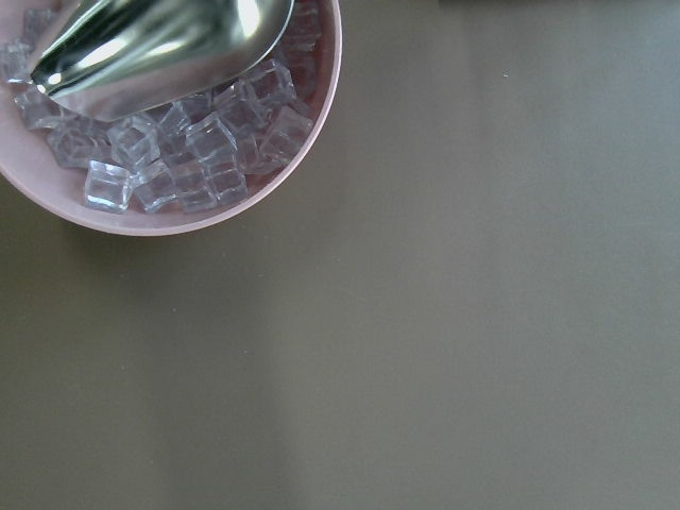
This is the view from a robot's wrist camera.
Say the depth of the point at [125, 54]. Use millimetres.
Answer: The point at [125, 54] sits about 249 mm away.
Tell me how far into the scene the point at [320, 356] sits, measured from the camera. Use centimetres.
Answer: I'd say 34.7 cm.
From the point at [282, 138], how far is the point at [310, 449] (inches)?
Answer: Best guess: 8.5 in.
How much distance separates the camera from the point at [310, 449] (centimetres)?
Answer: Maybe 34.7 cm.
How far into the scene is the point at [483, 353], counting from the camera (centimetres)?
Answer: About 34.8 cm from the camera.
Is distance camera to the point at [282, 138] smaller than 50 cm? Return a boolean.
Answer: true
